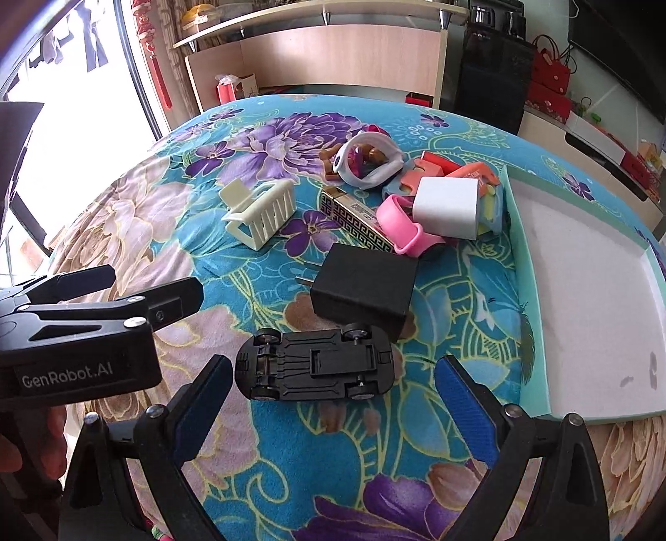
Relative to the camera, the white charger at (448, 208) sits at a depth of 142 millimetres.
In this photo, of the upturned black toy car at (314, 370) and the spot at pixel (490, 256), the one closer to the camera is the upturned black toy car at (314, 370).
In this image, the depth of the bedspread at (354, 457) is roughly 103 millimetres.
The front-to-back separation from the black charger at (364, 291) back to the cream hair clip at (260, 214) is 35 millimetres.
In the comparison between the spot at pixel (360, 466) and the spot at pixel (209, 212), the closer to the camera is the spot at pixel (360, 466).
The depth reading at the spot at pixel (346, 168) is 187 millimetres.
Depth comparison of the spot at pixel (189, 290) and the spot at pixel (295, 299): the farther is the spot at pixel (295, 299).
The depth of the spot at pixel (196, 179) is 249 millimetres.
